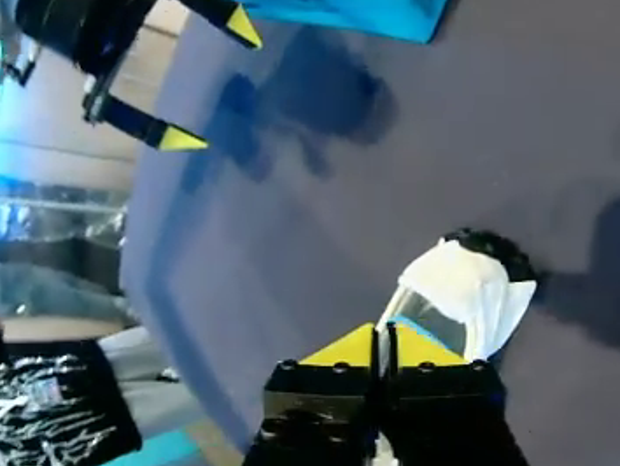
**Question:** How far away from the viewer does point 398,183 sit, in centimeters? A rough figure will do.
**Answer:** About 34 centimeters.

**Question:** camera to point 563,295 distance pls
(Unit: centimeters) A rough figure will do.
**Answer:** Roughly 24 centimeters from the viewpoint.

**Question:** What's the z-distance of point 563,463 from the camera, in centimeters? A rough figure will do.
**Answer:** Looks like 23 centimeters.

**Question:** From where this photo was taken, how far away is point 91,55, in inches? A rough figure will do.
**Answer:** Point 91,55 sits about 8 inches away.

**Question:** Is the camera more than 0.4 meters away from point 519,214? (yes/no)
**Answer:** No.

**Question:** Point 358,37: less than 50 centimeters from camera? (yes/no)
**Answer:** Yes.

